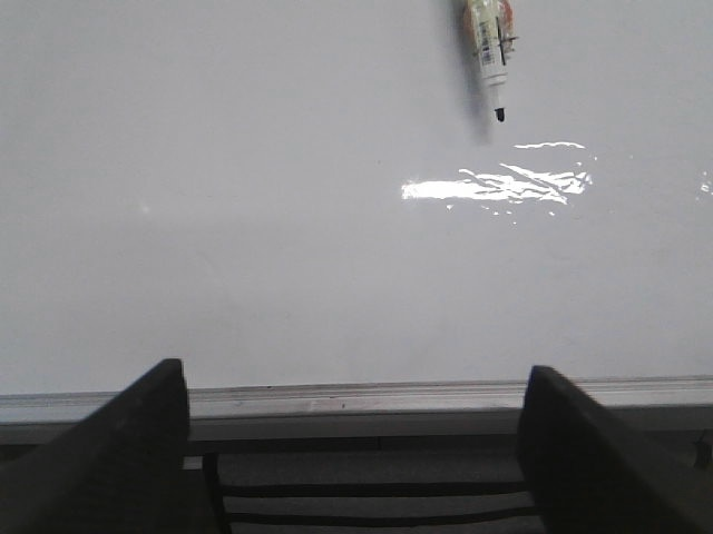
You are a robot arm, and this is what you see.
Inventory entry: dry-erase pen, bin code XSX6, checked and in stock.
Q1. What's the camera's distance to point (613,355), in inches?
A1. About 13.9 inches.

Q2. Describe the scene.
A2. A glossy, pale surface fills most of the view, with a marker-like pen near the top, right of centre. A metallic edge runs across the lower part, with a dark area below it. Two dark, blurry gripper fingers show at the bottom left and right.

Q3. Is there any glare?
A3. Yes, there is a bright white reflection on the glossy surface, right of centre.

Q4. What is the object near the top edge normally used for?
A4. It looks like a marker, which is normally used for writing or drawing.

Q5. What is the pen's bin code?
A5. XSX6

